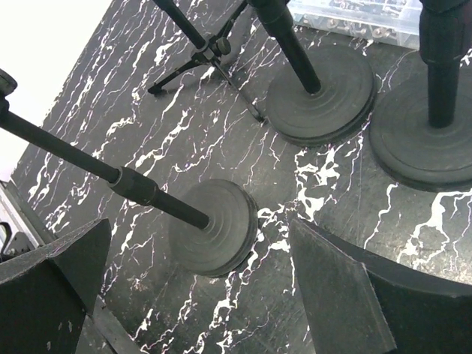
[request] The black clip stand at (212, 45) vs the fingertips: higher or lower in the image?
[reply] Higher.
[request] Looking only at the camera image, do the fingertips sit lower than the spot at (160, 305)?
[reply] No.
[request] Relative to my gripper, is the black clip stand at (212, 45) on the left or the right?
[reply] Right.
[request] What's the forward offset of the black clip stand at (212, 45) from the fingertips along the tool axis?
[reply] 32 centimetres.
